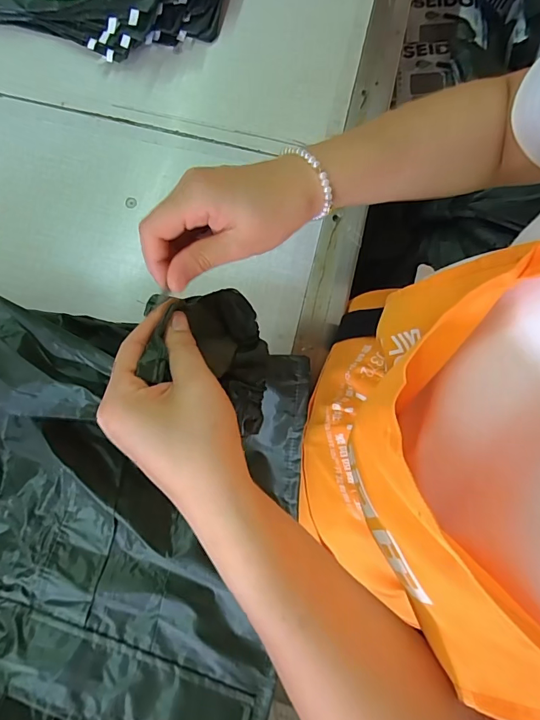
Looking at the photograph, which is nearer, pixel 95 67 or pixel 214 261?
pixel 214 261

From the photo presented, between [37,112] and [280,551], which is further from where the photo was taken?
[37,112]

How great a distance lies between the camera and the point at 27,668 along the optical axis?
0.438 m

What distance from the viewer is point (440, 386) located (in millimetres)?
259

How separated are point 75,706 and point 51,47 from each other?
2.512 feet

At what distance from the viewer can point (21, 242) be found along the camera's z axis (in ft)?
1.523

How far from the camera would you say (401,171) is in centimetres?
28.0

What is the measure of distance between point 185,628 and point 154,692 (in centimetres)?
5.9

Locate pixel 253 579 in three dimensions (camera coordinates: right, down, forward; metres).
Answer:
(-0.010, 0.100, 0.221)

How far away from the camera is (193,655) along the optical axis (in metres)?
0.455

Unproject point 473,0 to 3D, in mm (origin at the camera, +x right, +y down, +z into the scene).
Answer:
(597, -1052, 1080)

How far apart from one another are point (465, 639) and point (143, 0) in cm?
64.5

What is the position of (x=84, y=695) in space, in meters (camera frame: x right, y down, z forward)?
(-0.182, 0.309, 0.441)

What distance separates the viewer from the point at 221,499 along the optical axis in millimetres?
218

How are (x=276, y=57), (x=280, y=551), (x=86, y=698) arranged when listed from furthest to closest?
(x=276, y=57)
(x=86, y=698)
(x=280, y=551)

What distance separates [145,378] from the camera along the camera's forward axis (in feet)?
0.744

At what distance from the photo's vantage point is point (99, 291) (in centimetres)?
46.7

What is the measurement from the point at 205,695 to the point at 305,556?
0.306 metres

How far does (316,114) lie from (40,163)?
371 millimetres

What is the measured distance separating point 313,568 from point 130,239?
39.2 cm

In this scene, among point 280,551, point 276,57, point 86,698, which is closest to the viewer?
point 280,551

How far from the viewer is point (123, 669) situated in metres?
0.450
